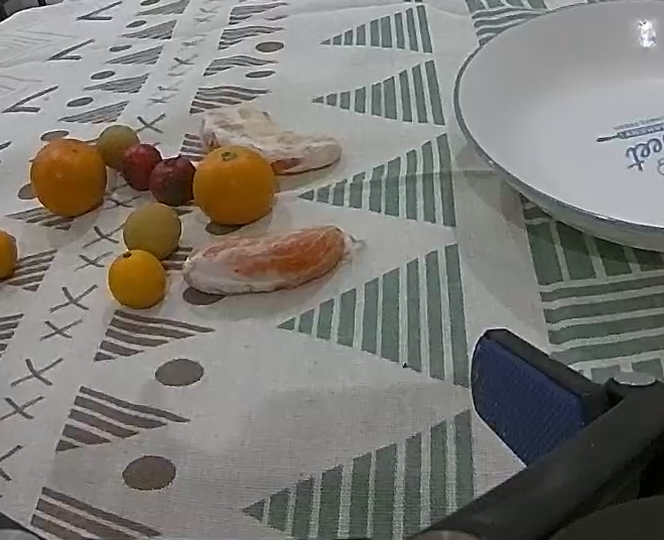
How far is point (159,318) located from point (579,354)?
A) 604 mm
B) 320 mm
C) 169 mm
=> C
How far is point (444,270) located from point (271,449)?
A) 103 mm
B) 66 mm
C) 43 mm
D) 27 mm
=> A
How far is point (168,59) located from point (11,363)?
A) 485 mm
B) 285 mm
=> B
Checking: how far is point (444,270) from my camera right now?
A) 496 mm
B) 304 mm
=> B
